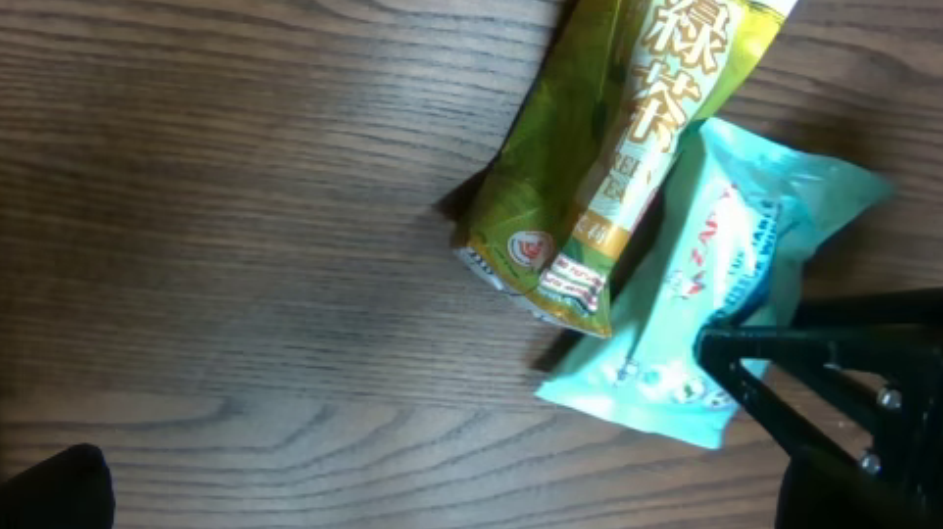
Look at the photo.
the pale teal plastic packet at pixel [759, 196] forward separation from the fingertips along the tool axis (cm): 13
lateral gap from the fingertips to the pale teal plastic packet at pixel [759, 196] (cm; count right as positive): 11
